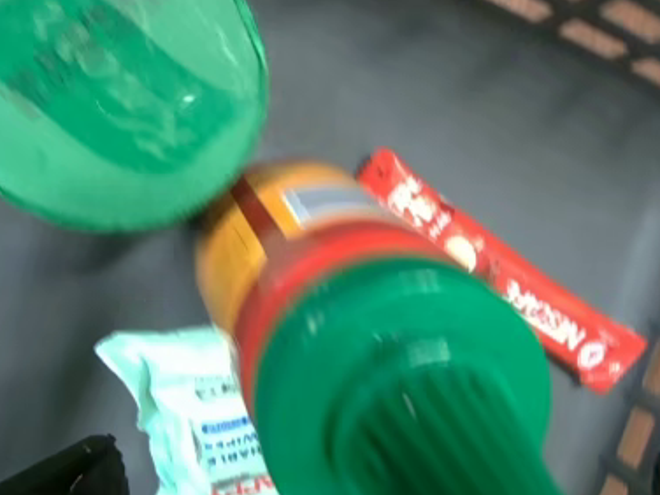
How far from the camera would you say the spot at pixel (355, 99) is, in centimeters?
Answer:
Roughly 21.5 cm
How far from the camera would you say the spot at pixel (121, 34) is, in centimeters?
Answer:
Roughly 12.2 cm
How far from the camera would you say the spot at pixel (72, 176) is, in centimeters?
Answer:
Roughly 12.4 cm
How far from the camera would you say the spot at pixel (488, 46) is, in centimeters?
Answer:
Roughly 22.0 cm
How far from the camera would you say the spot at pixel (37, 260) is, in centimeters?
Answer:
Roughly 20.2 cm
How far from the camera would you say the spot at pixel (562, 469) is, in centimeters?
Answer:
Roughly 25.7 cm
